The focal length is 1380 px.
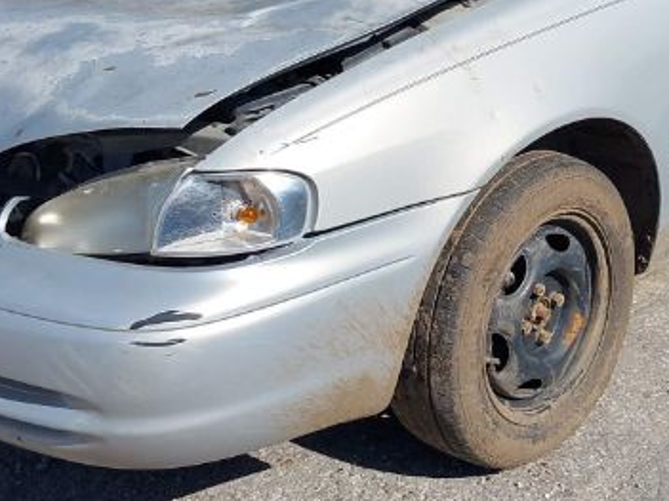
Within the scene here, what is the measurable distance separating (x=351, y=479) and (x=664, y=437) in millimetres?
785

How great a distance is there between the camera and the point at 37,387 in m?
2.71

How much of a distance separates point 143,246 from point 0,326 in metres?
0.30

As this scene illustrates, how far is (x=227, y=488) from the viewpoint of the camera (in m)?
3.31

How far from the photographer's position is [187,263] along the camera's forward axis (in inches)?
105

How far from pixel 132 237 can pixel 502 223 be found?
774 mm

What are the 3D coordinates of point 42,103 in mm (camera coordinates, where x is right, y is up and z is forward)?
(-564, 288, 2746)

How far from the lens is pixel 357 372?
2.83m

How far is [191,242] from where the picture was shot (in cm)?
267

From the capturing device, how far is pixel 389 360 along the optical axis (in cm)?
287

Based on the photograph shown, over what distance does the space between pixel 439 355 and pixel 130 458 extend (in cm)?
66

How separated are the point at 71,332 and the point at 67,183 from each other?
39cm

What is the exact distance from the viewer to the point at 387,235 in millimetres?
2770

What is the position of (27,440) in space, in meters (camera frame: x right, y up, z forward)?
(-0.58, -0.36, 2.78)

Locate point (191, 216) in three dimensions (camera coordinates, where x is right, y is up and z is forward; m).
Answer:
(-0.27, 0.07, 2.68)

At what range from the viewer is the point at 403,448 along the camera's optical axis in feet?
11.2

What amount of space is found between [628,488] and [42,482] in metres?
1.37

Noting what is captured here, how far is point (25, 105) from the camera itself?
2.76m
